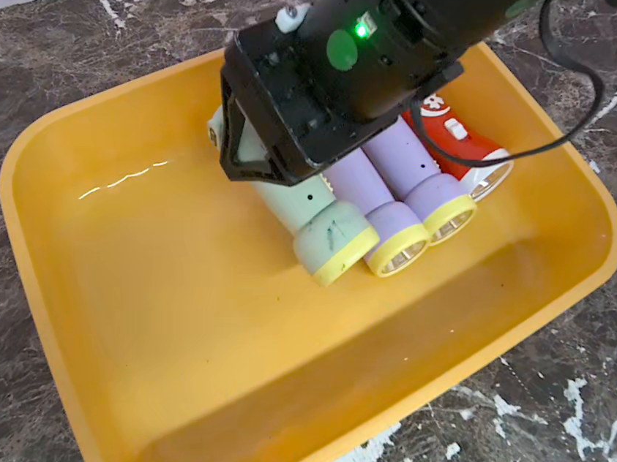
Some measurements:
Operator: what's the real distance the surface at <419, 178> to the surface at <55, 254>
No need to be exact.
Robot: 26cm
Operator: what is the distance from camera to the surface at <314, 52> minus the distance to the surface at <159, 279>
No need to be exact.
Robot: -12cm
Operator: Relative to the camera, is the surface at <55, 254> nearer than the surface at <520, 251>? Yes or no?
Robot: yes
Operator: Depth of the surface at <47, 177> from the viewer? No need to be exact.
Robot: 32cm
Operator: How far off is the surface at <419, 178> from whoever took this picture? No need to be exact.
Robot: 36cm
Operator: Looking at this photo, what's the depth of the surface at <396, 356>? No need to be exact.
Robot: 34cm
